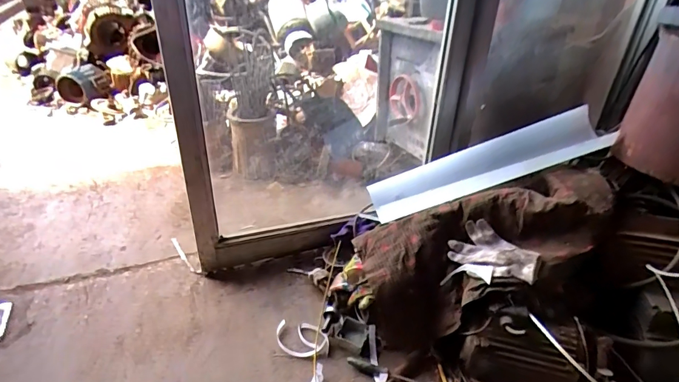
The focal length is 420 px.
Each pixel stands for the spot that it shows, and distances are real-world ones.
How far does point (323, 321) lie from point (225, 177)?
80.5cm

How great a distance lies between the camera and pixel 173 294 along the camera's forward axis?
1187 mm

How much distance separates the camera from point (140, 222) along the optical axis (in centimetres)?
147.5

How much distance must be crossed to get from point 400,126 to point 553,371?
0.92 m

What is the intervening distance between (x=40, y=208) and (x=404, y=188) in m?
1.34

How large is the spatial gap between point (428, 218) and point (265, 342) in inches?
20.02

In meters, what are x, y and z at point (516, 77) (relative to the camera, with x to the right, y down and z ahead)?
(0.562, -0.360, 1.344)

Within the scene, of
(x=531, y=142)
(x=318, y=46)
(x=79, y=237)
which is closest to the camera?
(x=531, y=142)

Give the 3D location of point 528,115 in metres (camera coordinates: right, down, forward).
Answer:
(0.697, -0.278, 1.562)

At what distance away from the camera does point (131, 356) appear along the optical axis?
3.311 ft

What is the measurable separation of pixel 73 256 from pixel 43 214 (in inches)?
12.68

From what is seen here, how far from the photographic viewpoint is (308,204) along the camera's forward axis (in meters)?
1.51

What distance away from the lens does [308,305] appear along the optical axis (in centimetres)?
115.7

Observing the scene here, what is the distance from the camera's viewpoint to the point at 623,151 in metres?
1.04

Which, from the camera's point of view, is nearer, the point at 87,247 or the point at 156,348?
the point at 156,348

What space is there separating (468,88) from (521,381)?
29.68 inches

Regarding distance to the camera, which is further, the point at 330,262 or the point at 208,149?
the point at 330,262

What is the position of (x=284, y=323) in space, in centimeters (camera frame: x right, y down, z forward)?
(-14.3, 34.3, 109.7)

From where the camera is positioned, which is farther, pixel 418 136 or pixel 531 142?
pixel 418 136

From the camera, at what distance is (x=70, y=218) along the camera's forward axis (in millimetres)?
1501

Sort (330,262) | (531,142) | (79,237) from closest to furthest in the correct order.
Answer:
(531,142) → (330,262) → (79,237)

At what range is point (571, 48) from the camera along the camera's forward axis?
4.967ft

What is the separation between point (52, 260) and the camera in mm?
1297
